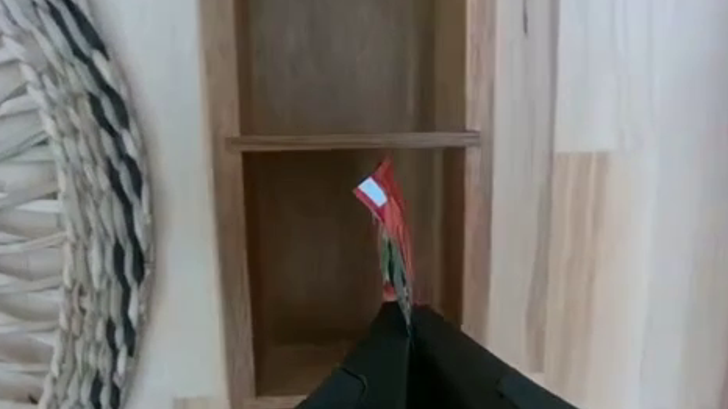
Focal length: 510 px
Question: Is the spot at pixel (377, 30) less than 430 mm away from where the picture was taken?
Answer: Yep

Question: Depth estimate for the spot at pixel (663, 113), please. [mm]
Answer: 199 mm

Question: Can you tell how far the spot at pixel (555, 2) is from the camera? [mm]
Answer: 189 mm

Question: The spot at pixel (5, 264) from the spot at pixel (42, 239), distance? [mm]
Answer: 17 mm

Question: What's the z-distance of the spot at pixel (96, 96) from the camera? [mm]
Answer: 173 mm

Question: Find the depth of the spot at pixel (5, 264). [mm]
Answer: 176 mm

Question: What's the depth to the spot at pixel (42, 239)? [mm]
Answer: 176 mm

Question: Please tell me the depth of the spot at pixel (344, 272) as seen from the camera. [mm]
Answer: 187 mm

